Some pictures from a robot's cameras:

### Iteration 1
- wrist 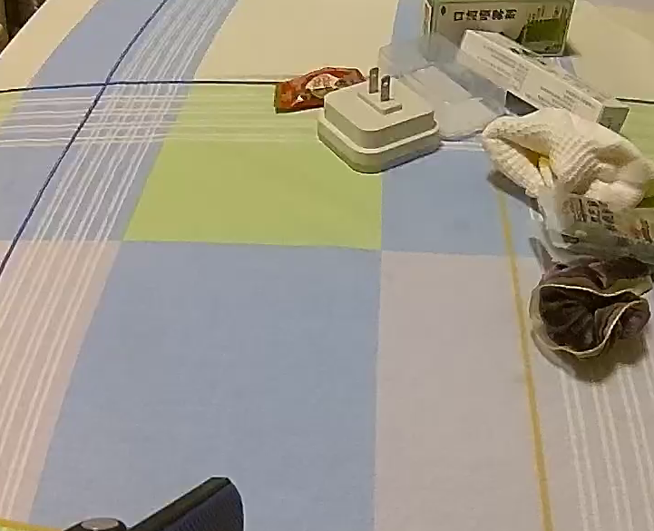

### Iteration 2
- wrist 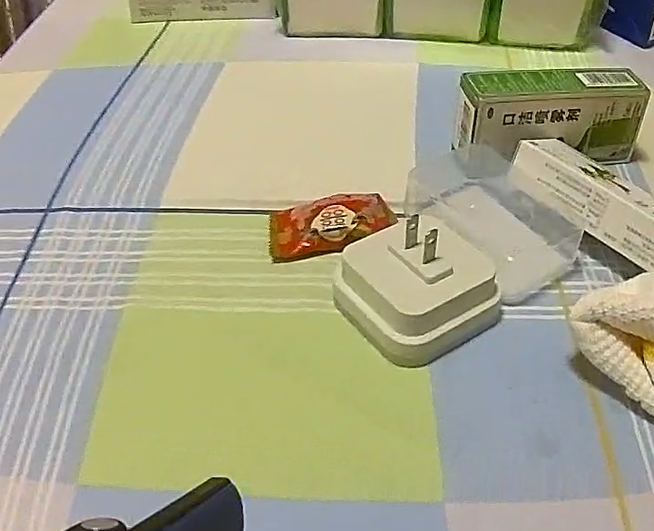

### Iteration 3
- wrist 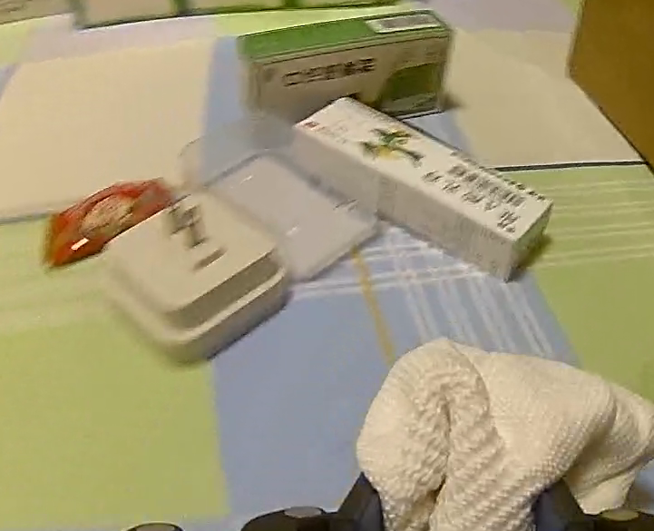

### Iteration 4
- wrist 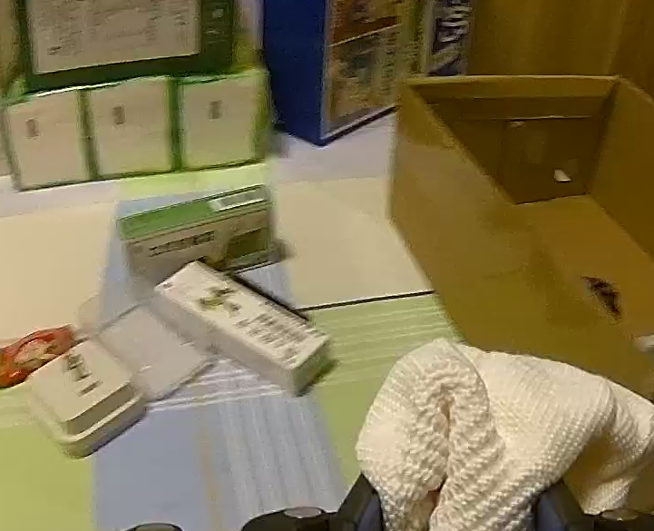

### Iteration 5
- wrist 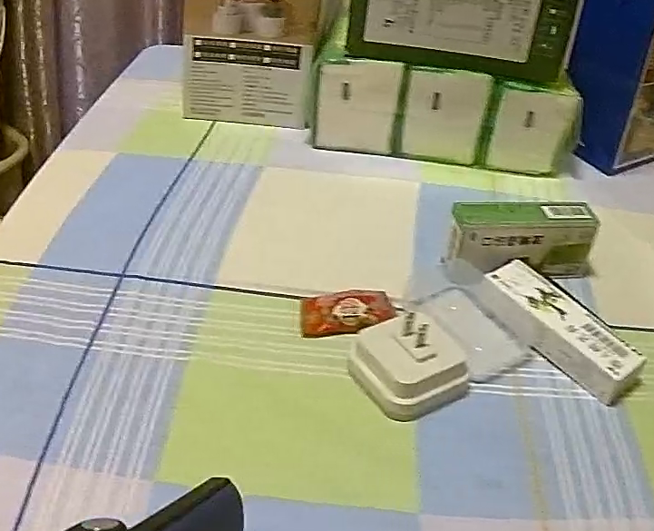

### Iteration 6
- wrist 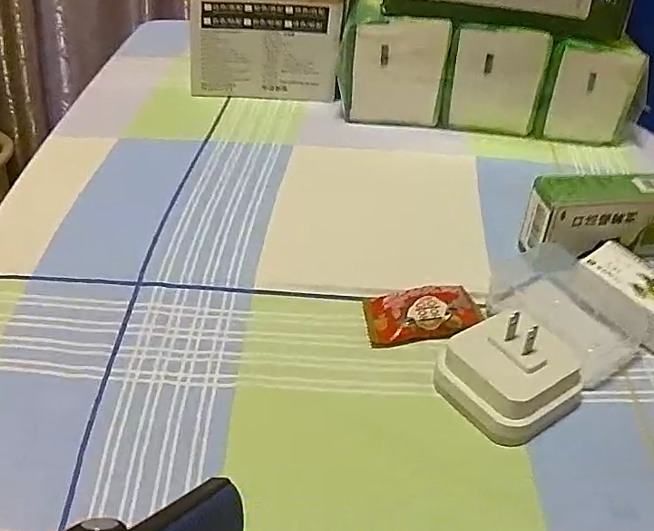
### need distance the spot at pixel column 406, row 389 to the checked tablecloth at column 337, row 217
roughly 15.9 cm

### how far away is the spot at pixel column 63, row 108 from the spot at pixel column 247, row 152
Just about 132.0 cm.

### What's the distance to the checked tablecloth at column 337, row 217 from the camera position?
The checked tablecloth at column 337, row 217 sits about 47.2 cm away.

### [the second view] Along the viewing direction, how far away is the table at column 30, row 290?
34.2 cm from the camera.

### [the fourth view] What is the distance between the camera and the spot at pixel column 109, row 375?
It's 40.7 cm away.

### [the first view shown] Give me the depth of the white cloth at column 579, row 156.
The white cloth at column 579, row 156 sits about 35.3 cm away.

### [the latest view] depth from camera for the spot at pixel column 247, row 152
That's 53.4 cm.

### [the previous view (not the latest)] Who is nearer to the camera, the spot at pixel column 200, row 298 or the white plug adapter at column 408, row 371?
The closer one is the white plug adapter at column 408, row 371.

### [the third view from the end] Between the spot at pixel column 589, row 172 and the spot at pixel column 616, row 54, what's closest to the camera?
Should be the spot at pixel column 589, row 172.

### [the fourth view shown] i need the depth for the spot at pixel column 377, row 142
71.6 cm or so.

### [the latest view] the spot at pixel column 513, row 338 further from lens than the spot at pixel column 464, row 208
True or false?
False.

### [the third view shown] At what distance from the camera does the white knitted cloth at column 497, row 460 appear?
That's 13.1 cm.

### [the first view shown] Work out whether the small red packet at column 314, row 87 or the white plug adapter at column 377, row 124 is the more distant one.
The small red packet.

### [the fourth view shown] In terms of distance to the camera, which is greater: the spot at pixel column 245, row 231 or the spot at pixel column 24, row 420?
Probably the spot at pixel column 245, row 231.

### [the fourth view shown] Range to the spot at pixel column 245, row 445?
40.0 cm.

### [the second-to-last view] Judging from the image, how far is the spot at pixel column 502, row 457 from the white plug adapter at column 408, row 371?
That's roughly 7.8 cm.

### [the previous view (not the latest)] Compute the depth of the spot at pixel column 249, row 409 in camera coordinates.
I'd say 41.1 cm.

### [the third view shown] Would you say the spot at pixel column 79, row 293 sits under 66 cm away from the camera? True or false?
True.

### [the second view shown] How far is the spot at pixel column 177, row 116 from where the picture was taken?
About 45.4 cm from the camera.

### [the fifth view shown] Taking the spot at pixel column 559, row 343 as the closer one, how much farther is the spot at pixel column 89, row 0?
Estimated 113.4 cm.

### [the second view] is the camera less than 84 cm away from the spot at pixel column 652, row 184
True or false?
True.

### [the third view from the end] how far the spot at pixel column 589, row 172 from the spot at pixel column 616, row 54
My estimate is 45.7 cm.

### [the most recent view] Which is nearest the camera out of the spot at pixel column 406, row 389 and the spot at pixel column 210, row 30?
The closer one is the spot at pixel column 406, row 389.

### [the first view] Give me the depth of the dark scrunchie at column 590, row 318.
30.0 cm from the camera.

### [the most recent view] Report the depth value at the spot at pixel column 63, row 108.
About 164.7 cm.

